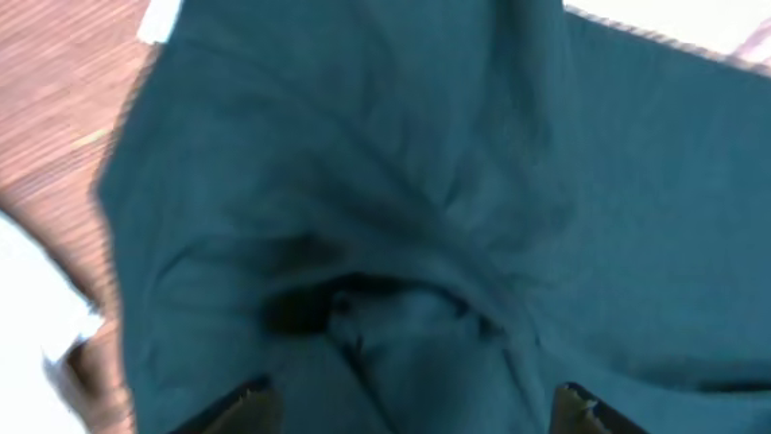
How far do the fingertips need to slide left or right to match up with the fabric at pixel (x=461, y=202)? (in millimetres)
Estimate: 22 millimetres right.
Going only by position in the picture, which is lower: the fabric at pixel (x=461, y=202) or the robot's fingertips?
In the picture, the robot's fingertips appear lower than the fabric at pixel (x=461, y=202).
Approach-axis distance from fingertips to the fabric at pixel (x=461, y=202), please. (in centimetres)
Approx. 12.3 centimetres.
